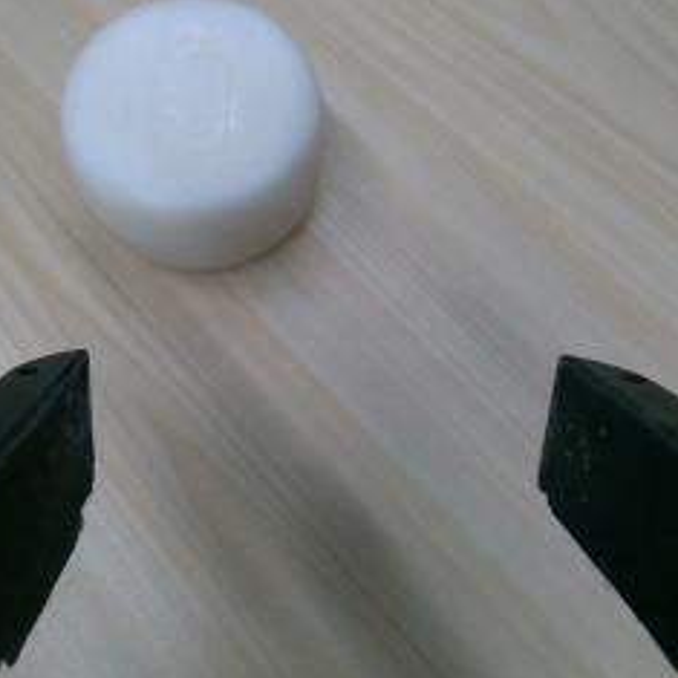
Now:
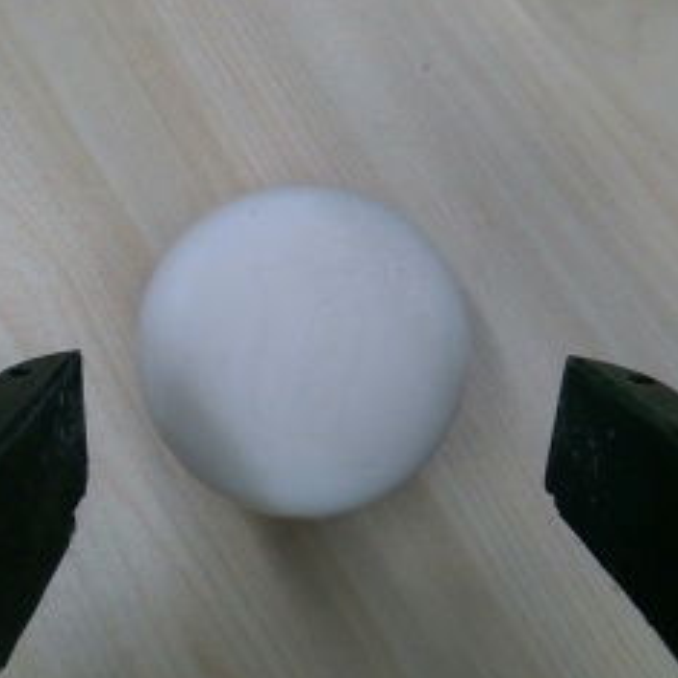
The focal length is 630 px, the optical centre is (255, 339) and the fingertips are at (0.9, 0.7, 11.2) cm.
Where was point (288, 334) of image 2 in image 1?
[172, 86]
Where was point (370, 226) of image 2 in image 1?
[220, 8]
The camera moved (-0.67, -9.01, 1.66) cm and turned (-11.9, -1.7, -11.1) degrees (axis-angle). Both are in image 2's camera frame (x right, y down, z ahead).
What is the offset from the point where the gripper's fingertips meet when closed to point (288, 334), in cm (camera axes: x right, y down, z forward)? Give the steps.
Same point in image 1: (172, 86)
Lens distortion: small
Corrected for the turn = (172, 86) rotated by (11.9, 1.7, 11.1) degrees = (252, -92)
Shift in y = -92 - 334 = -426 px
Pixels from centre = -92 - 339 = -431 px
Depth = (focal length * move down - pixels from centre * move ahead) / shift = (630 * (-9.01) - (-431) * 1.66) / (-426) = (-5676.3 - (-715.46)) / (-426) = -4960.84 / (-426) = 11.6 cm
Right of the camera = (x - centre x) * depth / focal length = (288 - 255) * 11.6 / 630 = 0.6 cm
Down from the camera = (y - centre y) * depth / focal length = (334 - 339) * 11.6 / 630 = -0.1 cm
From the fingertips = (right, down, depth) - fingertips = (0.6, -0.1, 11.6) - (0.9, 0.7, 11.2) = (-0.3, -0.8, 0.4) cm
Between the fingers? maybe
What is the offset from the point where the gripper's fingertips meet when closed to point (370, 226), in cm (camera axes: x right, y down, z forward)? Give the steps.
Same point in image 1: (220, 8)
Lens distortion: small
Corrected for the turn = (220, 8) rotated by (11.9, 1.7, 11.1) degrees = (323, -181)
Shift in y = -181 - 226 = -407 px
Pixels from centre = -181 - 339 = -520 px
Depth = (focal length * move down - pixels from centre * move ahead) / shift = (630 * (-9.01) - (-520) * 1.66) / (-407) = (-5676.3 - (-863.2)) / (-407) = -4813.1 / (-407) = 11.8 cm
Right of the camera = (x - centre x) * depth / focal length = (370 - 255) * 11.8 / 630 = 2.2 cm
Down from the camera = (y - centre y) * depth / focal length = (226 - 339) * 11.8 / 630 = -2.1 cm
From the fingertips = (right, down, depth) - fingertips = (2.2, -2.1, 11.8) - (0.9, 0.7, 11.2) = (1.3, -2.8, 0.6) cm
Between the fingers? no
